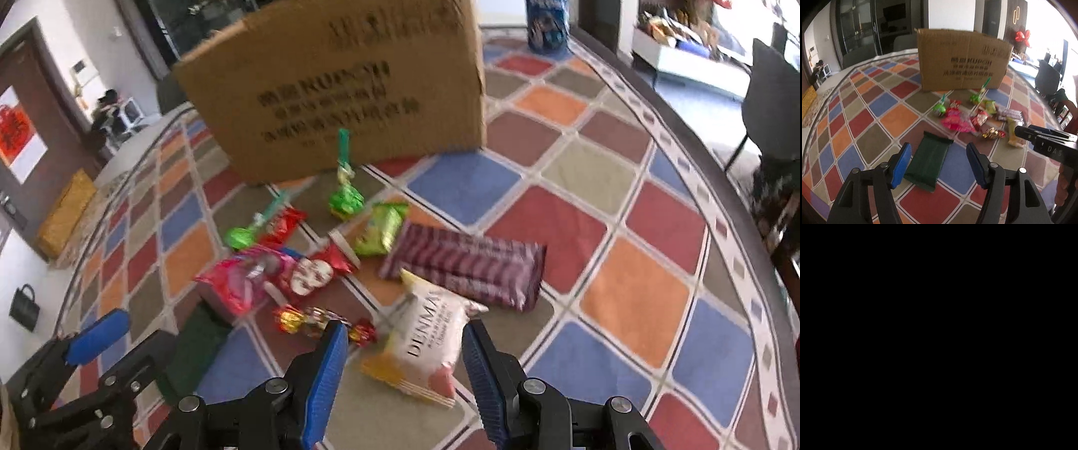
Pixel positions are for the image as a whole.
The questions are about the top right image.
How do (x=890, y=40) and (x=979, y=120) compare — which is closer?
(x=979, y=120)

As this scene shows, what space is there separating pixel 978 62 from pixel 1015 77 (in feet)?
1.000

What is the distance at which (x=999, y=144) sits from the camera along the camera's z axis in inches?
6.86

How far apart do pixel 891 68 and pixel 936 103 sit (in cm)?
29.9

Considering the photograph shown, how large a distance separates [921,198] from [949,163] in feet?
0.238

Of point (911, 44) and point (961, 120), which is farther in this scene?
point (911, 44)

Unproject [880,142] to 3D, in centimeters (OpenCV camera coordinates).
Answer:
(-11.1, 4.9, 17.7)

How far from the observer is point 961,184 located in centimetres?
13.4

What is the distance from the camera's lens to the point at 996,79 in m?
0.253

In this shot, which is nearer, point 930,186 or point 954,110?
point 930,186

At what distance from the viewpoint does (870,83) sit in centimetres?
32.1

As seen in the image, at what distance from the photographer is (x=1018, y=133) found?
133 mm

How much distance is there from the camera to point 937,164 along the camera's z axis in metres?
0.148

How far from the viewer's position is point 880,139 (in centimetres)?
18.2

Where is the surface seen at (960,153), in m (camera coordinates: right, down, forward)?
(0.037, 0.061, 0.168)

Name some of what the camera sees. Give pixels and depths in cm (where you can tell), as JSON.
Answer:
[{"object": "dark green packet", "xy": [930, 160], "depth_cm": 15.2}, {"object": "worktop", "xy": [871, 107], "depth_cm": 23.9}, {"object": "red bow", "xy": [1023, 37]}]

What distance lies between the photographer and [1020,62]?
1657 mm

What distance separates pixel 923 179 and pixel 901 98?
199 mm
